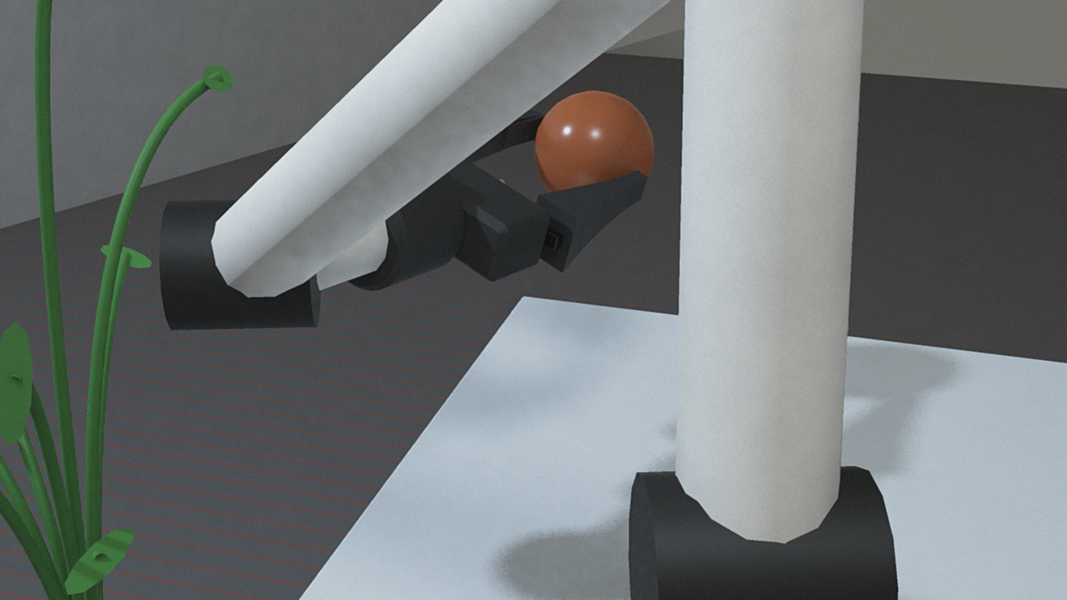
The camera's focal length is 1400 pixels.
[request] I need to know: is the spot at pixel (327,418) nearer the camera than the ball at (591,141) is? (yes/no)
[reply] No
[request] What's the distance from my viewpoint to the spot at pixel (1030,238), in m? Roughly is fine. Reply in plain English.
[reply] The photo places the spot at pixel (1030,238) at a depth of 3.1 m.
[request] How far is the spot at pixel (651,4) from where the picture was taken, in m? Roughly is fine. Reply in plain English.
[reply] In camera coordinates, the spot at pixel (651,4) has a depth of 0.4 m.
[request] Check whether the spot at pixel (693,592) lies at a greater depth than the spot at pixel (677,205). (yes/no)
[reply] No
[request] What is the depth value of the spot at pixel (545,249), in m? Roughly is fine. Reply in plain English.
[reply] From where the picture was taken, the spot at pixel (545,249) is about 0.7 m away.
[request] Along the viewing direction, how far away is the spot at pixel (517,279), in m? Roughly is fine. Reply in plain English.
[reply] The camera is separated from the spot at pixel (517,279) by 2.9 m.
[request] Based on this photo, what's the distance between the ball at (591,141) and the spot at pixel (651,4), in m? Roughly is fine. Reply in plain English.
[reply] The 3D distance between the ball at (591,141) and the spot at pixel (651,4) comes to 0.4 m.
